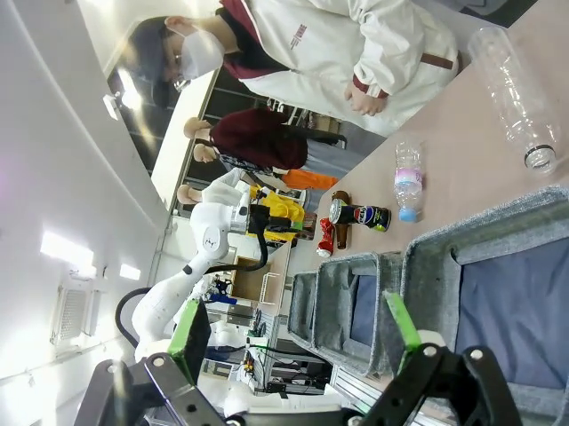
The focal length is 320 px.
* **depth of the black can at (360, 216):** 0.69 m
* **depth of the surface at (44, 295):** 1.96 m
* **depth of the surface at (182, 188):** 2.57 m
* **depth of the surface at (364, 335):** 0.67 m
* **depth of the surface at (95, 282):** 2.92 m
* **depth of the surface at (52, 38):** 1.45 m
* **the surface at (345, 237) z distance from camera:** 0.93 m
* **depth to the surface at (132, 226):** 3.86 m
